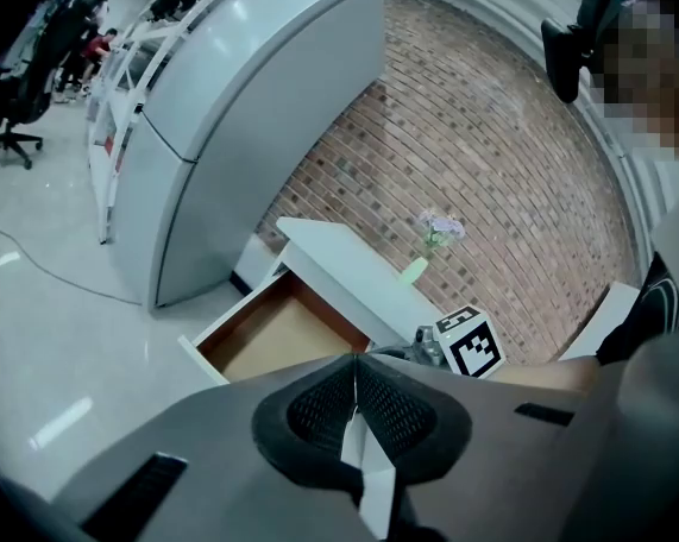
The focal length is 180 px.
1. If I'm looking through this camera, how far away is the point at column 228, row 240 in inches?
33.8 inches
2. When you look at this photo, can you tell me which of the two, the point at column 310, row 335 or the point at column 478, row 150, is positioned farther away from the camera that took it?
the point at column 478, row 150
3. Range to the brick wall @ column 483, row 144 in inches?
26.2 inches
4. Given the point at column 496, row 269 and the point at column 441, row 118, return the one closer to the camera.
the point at column 441, row 118
